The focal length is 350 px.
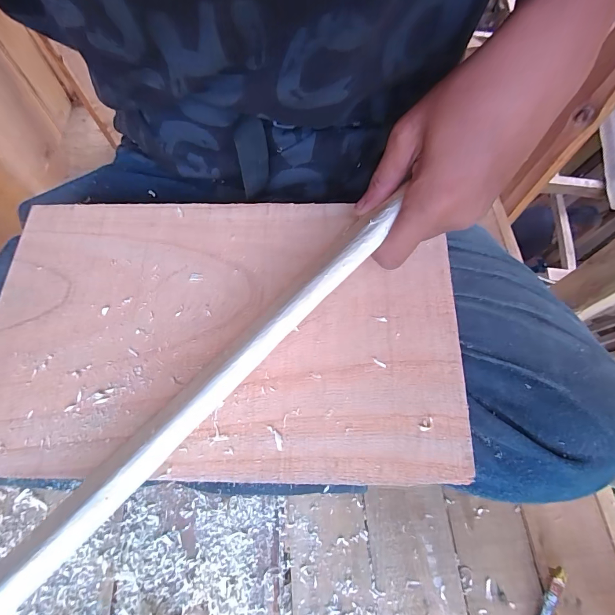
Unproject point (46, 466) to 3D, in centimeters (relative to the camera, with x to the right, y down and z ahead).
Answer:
(-15.9, 9.8, 20.9)

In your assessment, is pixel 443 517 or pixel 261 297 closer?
pixel 261 297

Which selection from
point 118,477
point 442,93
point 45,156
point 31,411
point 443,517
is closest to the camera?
point 118,477

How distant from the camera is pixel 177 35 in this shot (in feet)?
0.76

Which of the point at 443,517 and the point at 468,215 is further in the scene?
the point at 443,517

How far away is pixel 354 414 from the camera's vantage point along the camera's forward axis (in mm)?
216

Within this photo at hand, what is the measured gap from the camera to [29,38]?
581mm

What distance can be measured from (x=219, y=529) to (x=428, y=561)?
23.0 centimetres

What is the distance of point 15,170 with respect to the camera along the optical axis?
48.9 centimetres

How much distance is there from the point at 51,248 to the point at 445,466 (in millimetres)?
323

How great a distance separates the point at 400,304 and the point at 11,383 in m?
0.27

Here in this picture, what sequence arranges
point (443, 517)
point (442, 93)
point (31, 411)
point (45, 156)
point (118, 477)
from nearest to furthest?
point (118, 477) < point (442, 93) < point (31, 411) < point (443, 517) < point (45, 156)

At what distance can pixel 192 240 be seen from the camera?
0.902 feet

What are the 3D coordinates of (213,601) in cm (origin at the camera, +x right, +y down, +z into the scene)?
(-9.6, 30.2, 33.8)

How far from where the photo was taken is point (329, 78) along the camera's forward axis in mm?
239

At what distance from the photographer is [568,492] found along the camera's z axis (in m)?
0.22

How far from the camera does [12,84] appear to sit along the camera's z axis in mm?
510

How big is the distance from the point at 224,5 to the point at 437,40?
13.8 centimetres

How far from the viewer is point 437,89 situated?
0.669 ft

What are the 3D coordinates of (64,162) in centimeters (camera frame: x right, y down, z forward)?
(-40.1, -23.6, 60.2)

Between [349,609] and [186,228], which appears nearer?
[186,228]

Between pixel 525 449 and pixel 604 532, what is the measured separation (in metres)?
0.30
